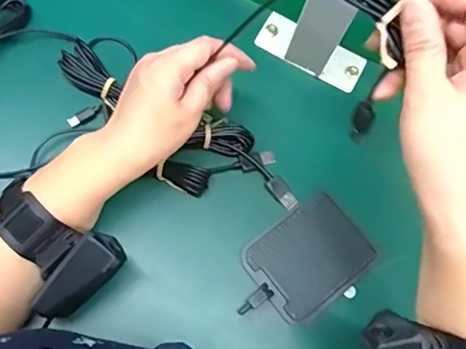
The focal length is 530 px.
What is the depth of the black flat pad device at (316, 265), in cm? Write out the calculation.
Edges: (238, 313), (351, 219)
Physical span ≈ 12.2 cm
Span in the image = √((351 − 238)² + (313 − 219)²) = 147 px
Distance = focal length × physical span / span in the image = 530 × 12.2 / 147 = 44.0 cm
